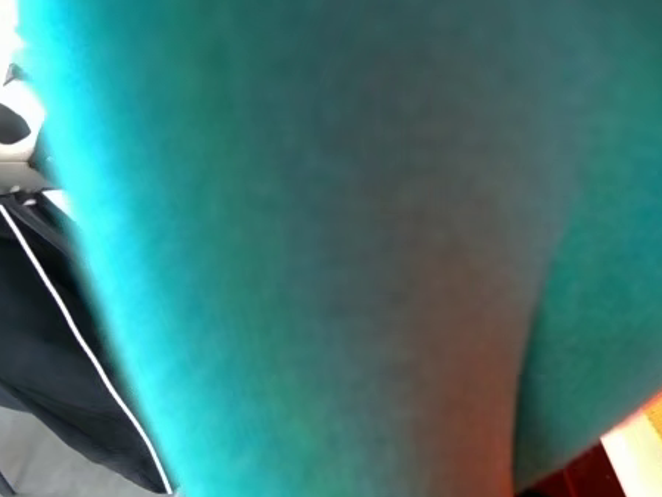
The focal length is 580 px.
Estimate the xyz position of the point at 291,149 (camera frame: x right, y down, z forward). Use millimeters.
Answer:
(-3, -8, 47)

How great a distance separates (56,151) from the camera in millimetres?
49

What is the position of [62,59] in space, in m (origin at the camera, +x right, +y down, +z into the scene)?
(-0.021, -0.015, 0.046)

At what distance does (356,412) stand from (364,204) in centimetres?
1.8

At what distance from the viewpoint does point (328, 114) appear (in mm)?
47

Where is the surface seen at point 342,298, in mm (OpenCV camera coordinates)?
(1, 4, 49)

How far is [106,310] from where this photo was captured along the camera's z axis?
5.2 centimetres

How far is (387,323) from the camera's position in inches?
1.96

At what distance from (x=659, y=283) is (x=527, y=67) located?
0.03 m

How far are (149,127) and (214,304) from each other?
1.5 centimetres

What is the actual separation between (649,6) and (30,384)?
92.7 cm

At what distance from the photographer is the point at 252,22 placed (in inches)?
1.77

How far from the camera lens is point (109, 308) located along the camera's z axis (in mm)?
52

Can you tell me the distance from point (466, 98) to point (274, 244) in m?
0.02

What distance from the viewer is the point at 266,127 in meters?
0.05

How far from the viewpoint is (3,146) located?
1.036ft

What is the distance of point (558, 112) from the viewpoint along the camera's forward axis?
0.165 ft
